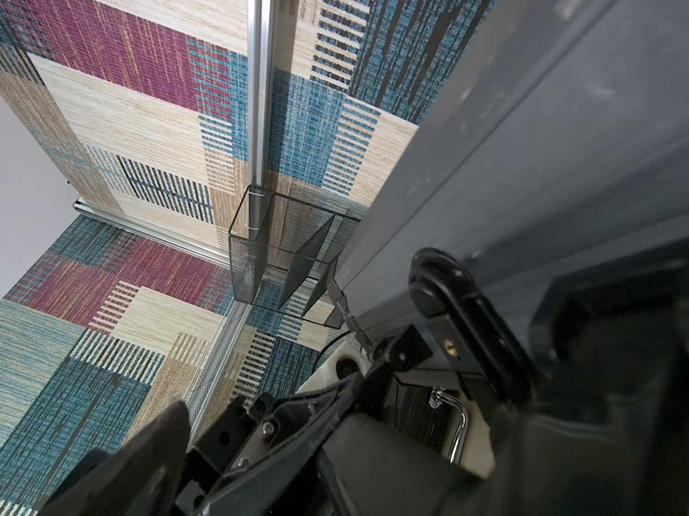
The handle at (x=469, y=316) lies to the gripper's right.
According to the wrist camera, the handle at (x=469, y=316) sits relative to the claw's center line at 2 centimetres up.
